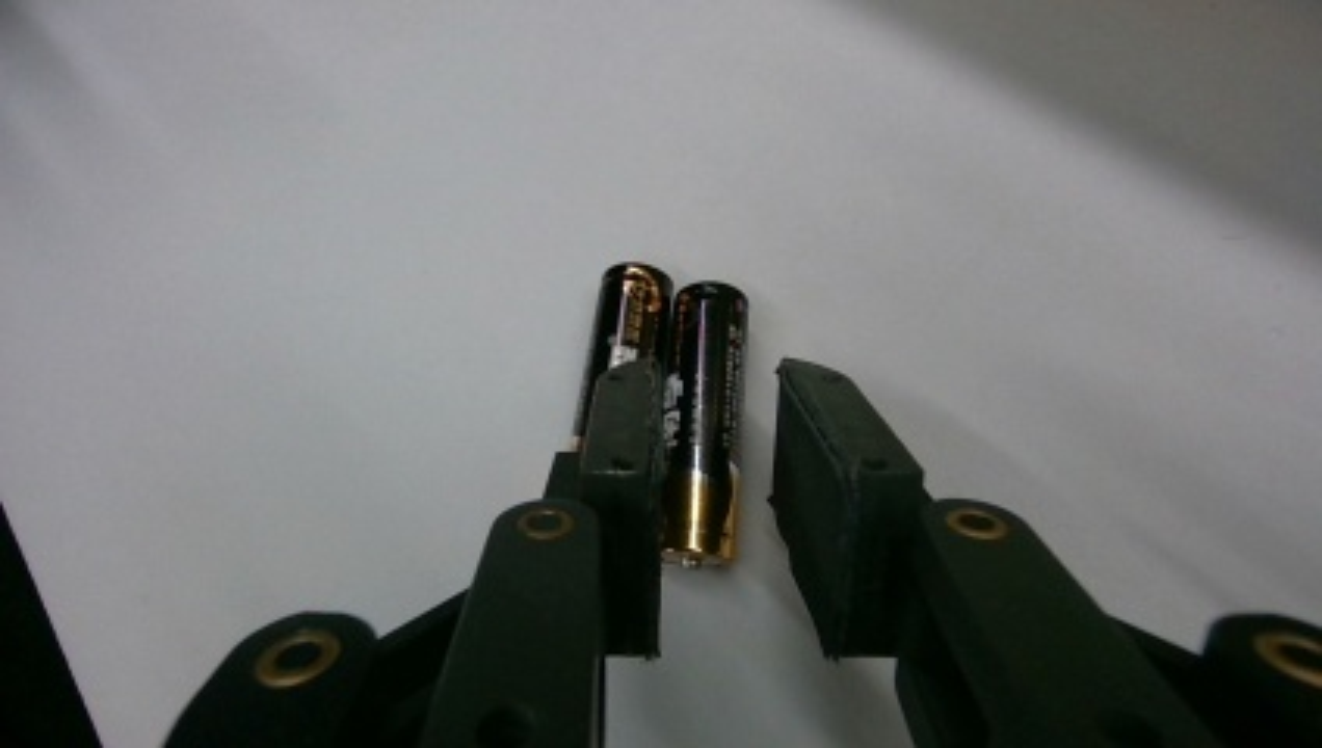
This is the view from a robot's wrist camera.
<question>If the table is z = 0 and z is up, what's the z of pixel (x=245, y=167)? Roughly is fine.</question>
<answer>It's 0 centimetres up.</answer>
